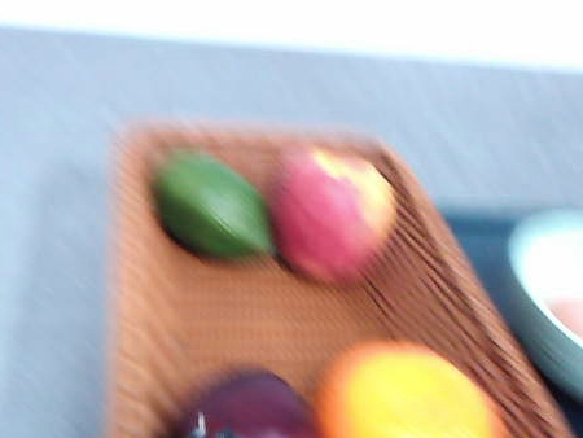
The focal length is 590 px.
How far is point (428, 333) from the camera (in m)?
0.34
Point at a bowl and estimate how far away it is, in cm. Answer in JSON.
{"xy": [560, 250], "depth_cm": 38.7}
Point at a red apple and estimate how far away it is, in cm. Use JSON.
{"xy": [333, 204], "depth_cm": 34.1}
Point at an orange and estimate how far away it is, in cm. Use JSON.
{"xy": [413, 434], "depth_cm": 24.1}
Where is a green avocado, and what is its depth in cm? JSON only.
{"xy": [209, 207], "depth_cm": 35.6}
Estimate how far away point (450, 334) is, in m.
0.32
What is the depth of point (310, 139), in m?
0.41
